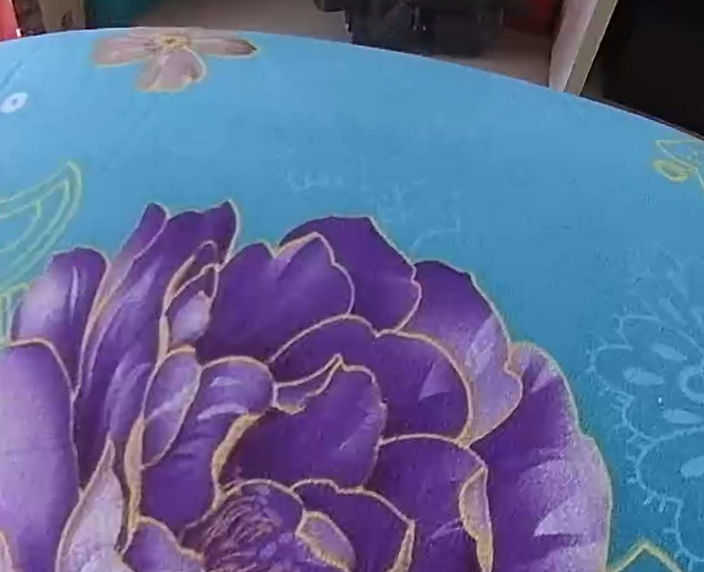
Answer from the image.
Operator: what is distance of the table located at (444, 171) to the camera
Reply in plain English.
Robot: The distance from the camera to the table located at (444, 171) is 19.9 centimeters.
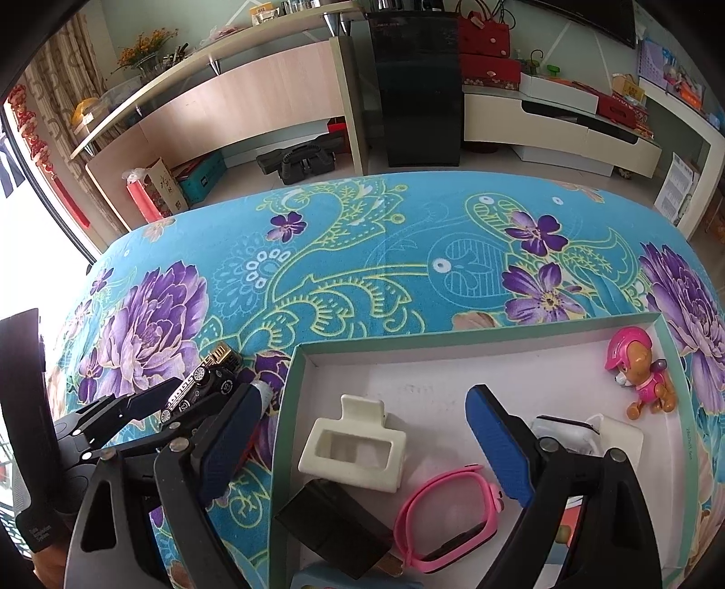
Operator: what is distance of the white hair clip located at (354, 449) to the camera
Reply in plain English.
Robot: The distance from the camera to the white hair clip located at (354, 449) is 13.6 centimeters.
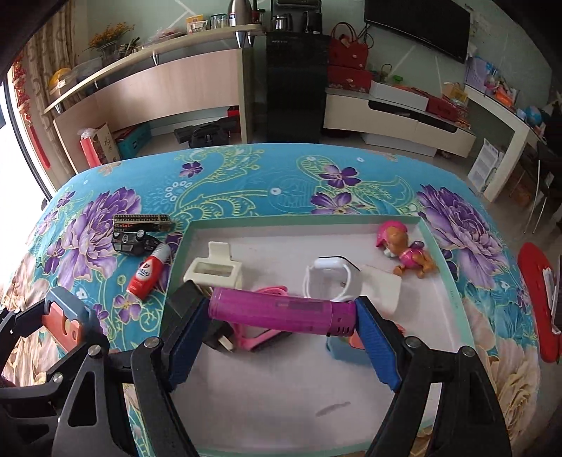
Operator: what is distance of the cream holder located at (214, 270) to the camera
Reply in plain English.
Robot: The distance from the camera to the cream holder located at (214, 270) is 20.3 centimeters.
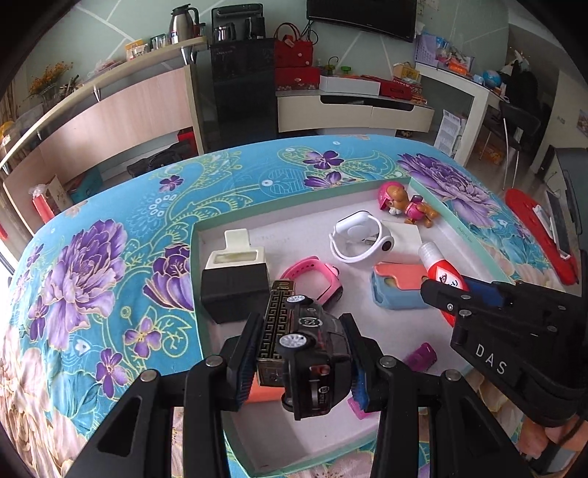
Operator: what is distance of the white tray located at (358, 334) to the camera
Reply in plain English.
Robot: The distance from the camera to the white tray located at (358, 334) is 9.3 centimeters.
